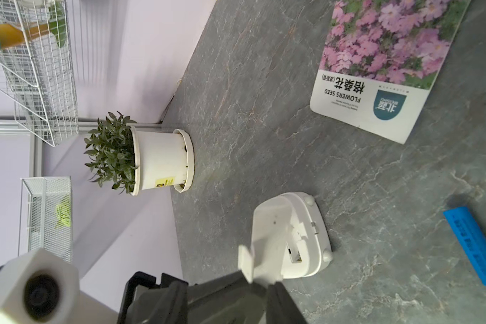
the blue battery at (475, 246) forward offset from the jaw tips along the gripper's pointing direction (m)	0.059
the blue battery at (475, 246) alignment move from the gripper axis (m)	right by 0.168, down by 0.032
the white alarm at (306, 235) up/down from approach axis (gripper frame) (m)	down by 0.095
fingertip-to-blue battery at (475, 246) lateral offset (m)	right by 0.168
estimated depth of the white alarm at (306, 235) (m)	0.260
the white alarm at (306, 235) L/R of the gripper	right
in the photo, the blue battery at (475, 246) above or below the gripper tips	above
